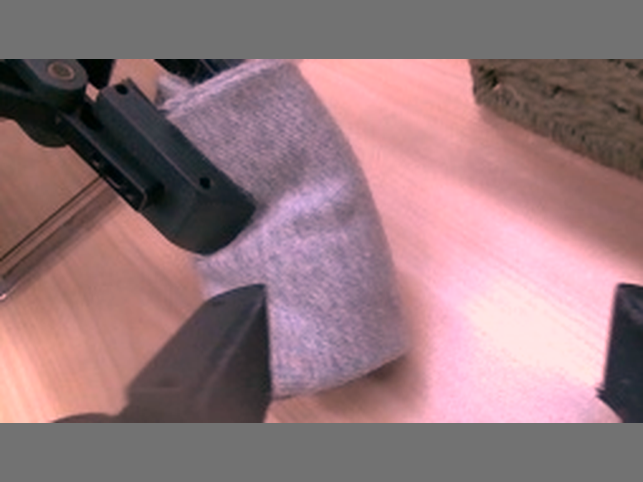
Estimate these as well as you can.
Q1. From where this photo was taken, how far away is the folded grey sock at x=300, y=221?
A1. 12.5 centimetres

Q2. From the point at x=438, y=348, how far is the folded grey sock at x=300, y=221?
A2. 4.8 centimetres

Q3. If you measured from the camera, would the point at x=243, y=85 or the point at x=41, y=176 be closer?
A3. the point at x=243, y=85

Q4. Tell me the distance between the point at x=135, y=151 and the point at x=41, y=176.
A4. 15.6 centimetres

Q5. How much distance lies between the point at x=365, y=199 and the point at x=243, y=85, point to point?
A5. 3.6 centimetres

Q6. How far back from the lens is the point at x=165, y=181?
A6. 12.6 centimetres

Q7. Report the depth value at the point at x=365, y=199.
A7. 13.1 centimetres

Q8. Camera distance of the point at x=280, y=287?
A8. 12.7 centimetres

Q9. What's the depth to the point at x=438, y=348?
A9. 13.6 centimetres

